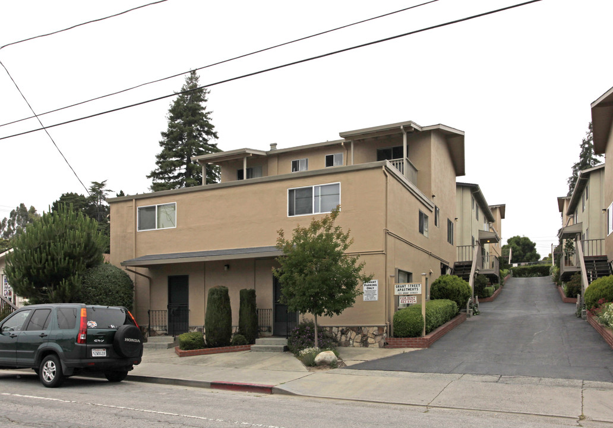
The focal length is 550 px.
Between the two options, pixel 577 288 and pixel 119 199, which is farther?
pixel 577 288

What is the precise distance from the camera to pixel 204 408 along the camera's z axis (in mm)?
9555

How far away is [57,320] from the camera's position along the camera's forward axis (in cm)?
1227

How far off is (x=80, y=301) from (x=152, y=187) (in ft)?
107

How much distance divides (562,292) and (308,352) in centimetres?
2222

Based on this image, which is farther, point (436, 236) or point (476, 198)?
point (476, 198)

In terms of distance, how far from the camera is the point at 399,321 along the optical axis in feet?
54.2

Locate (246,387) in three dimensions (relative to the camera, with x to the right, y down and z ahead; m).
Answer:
(-1.33, 3.83, 12.11)

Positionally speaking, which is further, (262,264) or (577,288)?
(577,288)

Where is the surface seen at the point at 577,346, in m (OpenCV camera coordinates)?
(7.41, 3.61, 15.02)

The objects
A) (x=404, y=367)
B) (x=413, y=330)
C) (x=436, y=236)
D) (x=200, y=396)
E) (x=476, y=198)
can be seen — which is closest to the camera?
(x=200, y=396)

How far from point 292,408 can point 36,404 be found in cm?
455

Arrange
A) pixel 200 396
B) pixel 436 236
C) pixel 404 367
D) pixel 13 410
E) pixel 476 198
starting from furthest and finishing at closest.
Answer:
pixel 476 198 > pixel 436 236 > pixel 404 367 > pixel 200 396 > pixel 13 410

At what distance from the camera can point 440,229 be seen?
26531 millimetres

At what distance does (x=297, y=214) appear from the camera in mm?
18594

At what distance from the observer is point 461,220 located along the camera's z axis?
3362 cm

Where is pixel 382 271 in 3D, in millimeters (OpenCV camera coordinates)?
(2316, 1771, 16797)

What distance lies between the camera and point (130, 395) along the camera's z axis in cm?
1091

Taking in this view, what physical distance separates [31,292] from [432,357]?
13.4 m

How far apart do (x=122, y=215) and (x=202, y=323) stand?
5.86 metres

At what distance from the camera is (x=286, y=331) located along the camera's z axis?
1820 cm

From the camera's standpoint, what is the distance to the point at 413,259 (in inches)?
811

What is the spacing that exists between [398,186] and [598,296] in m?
7.30
